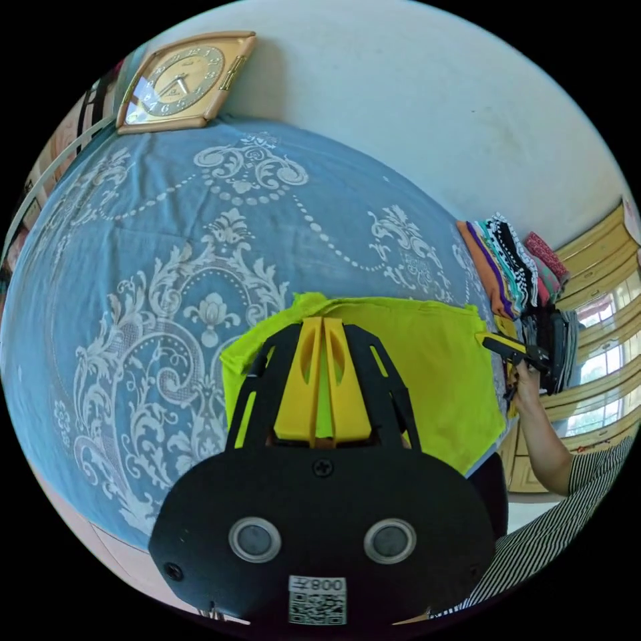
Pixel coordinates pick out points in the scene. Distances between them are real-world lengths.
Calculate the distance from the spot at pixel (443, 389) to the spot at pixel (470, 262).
787 millimetres
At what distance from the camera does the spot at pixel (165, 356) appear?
207 millimetres
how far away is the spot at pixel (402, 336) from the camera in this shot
377 millimetres
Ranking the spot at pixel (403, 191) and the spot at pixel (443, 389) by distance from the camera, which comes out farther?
The spot at pixel (403, 191)
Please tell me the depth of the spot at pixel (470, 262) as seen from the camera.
771 millimetres
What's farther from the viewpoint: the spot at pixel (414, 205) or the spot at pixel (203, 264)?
The spot at pixel (414, 205)
